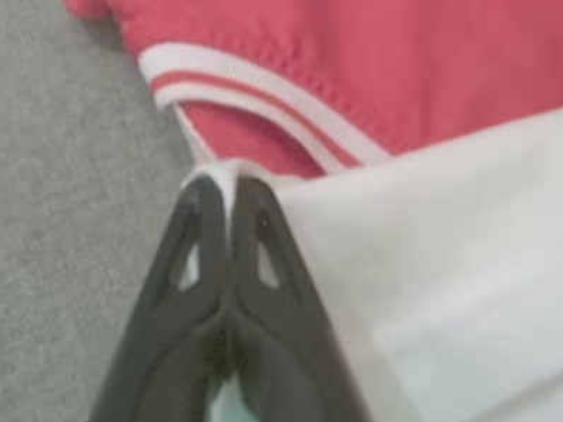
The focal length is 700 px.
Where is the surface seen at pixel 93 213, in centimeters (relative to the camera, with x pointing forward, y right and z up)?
(16.8, -4.6, 0.0)

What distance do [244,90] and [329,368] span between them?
0.092m

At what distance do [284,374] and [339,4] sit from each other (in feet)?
0.402

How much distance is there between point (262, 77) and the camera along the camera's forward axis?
15.6cm

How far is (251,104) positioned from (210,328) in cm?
8.3

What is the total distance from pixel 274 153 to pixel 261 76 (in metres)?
0.019

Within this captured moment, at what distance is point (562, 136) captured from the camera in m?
0.124

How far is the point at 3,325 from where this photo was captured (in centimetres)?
15.9

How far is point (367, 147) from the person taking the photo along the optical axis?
0.505 ft

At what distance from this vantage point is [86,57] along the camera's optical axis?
0.624 feet

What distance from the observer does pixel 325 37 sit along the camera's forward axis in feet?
0.546

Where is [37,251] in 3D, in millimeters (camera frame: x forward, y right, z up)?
(166, -59, -10)

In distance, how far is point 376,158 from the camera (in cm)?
15.3

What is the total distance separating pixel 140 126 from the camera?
0.178 metres

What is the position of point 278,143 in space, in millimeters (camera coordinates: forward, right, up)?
(153, -1, 15)

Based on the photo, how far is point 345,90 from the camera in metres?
0.160
